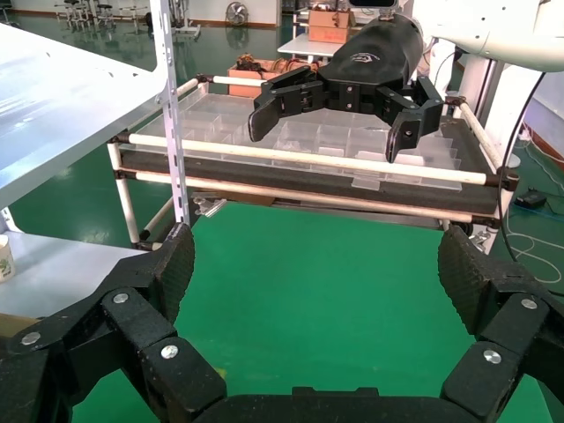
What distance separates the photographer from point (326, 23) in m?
3.56

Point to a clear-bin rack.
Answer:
(320, 142)

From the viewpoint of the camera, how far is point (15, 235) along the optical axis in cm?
95.6

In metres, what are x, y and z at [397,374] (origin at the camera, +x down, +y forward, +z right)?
(0.227, 0.521, 0.160)

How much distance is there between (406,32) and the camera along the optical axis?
0.38 metres

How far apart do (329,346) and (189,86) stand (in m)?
1.22

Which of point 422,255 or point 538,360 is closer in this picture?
point 538,360

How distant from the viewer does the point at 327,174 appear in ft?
3.40

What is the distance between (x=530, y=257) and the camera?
1.96m

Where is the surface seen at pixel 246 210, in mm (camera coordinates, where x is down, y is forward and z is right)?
(-3, 848, -77)

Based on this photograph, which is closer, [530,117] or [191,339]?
[191,339]

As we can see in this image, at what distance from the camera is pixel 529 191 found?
2.42 meters

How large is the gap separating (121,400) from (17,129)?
352mm

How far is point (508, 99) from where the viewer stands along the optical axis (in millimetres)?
1582

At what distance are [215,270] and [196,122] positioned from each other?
2.306 ft

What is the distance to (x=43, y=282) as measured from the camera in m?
0.82

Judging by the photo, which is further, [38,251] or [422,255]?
[38,251]

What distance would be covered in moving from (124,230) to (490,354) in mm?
2234
